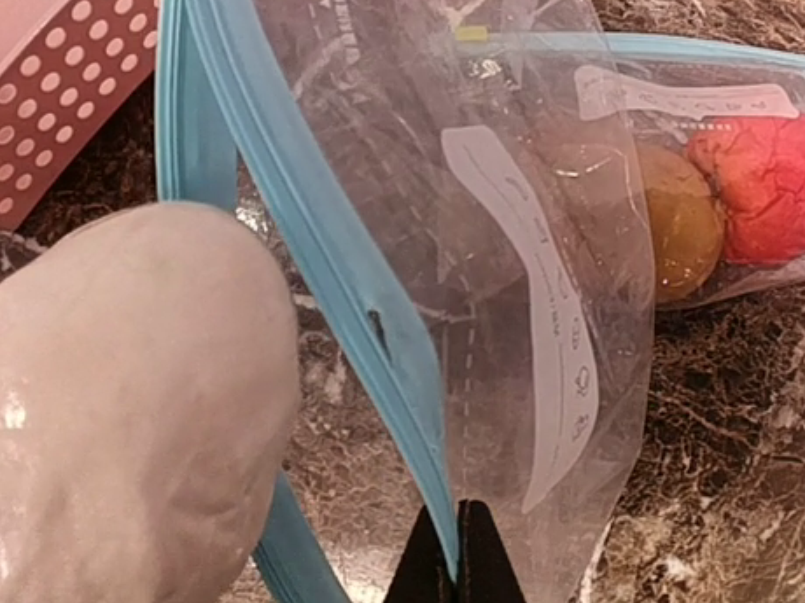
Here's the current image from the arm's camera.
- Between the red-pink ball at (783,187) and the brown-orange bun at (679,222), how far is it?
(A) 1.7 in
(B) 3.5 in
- A
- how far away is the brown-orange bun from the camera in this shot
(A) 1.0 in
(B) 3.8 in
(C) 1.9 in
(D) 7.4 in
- D
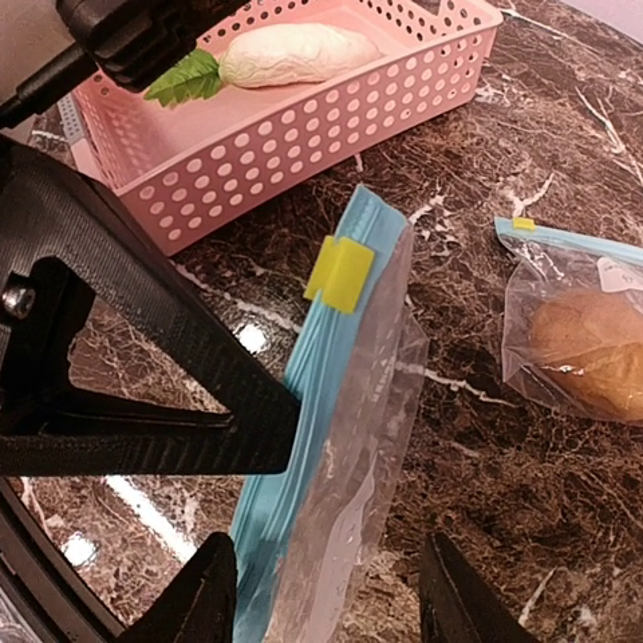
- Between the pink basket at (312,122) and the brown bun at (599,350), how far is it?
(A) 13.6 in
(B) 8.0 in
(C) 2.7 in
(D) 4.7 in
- B
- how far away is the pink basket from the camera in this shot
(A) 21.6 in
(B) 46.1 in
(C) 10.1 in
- C
